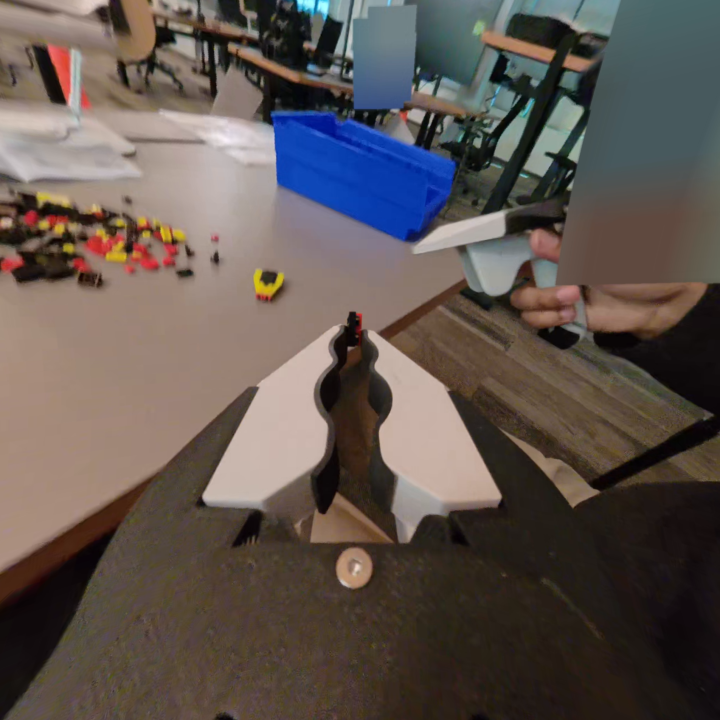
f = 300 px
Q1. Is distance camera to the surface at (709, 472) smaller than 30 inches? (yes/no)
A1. no

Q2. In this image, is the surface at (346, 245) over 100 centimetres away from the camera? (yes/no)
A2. no

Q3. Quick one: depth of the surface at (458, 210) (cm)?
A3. 306 centimetres

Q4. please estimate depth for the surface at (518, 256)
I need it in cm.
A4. 23 centimetres

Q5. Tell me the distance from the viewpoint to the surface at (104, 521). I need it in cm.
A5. 18 centimetres

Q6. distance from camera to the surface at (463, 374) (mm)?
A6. 1418 millimetres

